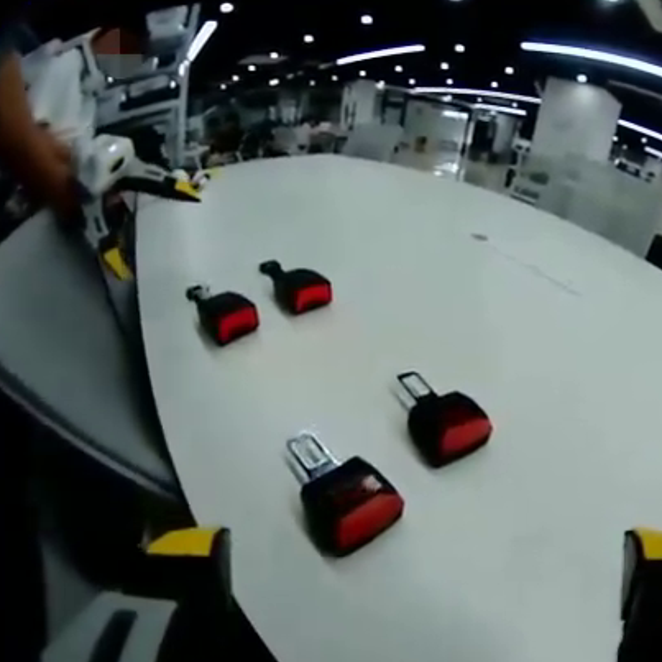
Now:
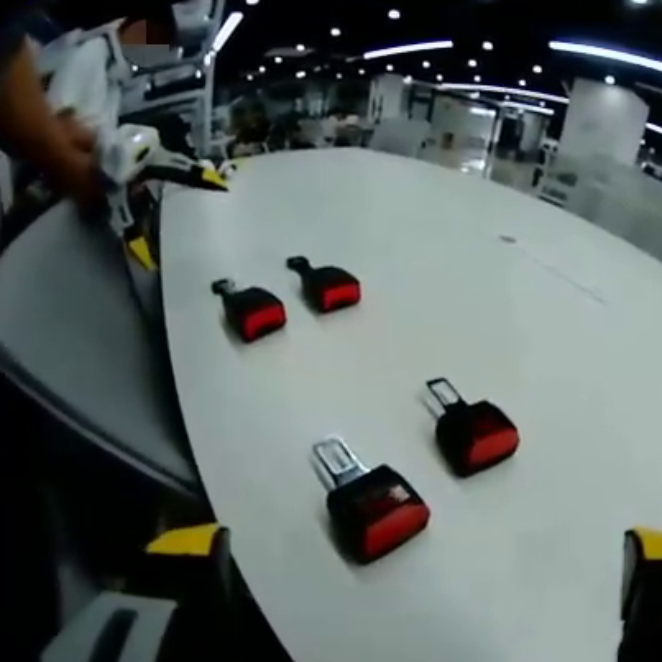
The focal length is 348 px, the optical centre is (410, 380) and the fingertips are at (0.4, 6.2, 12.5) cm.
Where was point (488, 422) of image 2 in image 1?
[460, 412]
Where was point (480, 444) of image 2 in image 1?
[452, 433]
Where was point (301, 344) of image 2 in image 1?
[274, 345]
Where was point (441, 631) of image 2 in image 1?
[421, 623]
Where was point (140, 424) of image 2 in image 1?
[119, 428]
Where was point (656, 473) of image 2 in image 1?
[634, 463]
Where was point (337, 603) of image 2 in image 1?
[315, 598]
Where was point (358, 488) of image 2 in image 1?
[331, 480]
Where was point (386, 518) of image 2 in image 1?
[360, 509]
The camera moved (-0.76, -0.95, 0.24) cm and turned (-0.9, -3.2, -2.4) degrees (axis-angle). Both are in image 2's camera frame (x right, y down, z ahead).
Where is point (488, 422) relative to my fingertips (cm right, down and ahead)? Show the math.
In image 1: (460, 412)
Lens distortion: too large to triangulate
Depth ≈ 24.0 cm
Right of the camera ≈ 5.5 cm
Down from the camera ≈ 3.0 cm
From the fingertips = (right, down, depth) − fingertips = (5.5, 3.0, 24.0) − (0.4, 6.2, 12.5) = (5.1, -3.2, 11.5) cm
Is that point where the fingertips would close? no
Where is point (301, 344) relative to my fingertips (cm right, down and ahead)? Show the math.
In image 1: (274, 345)
Lens distortion: small
Without the rotation = (274, 345) rotated by (0.9, 3.2, 2.4) degrees = (297, 335)
Shift in y = 335 − 344 = -9 px, too small to triangulate
Depth ≈ 32.6 cm
Right of the camera ≈ -10.6 cm
Down from the camera ≈ -3.5 cm
From the fingertips = (right, down, depth) − fingertips = (-10.6, -3.5, 32.6) − (0.4, 6.2, 12.5) = (-11.0, -9.7, 20.1) cm
Is that point where the fingertips would close? no
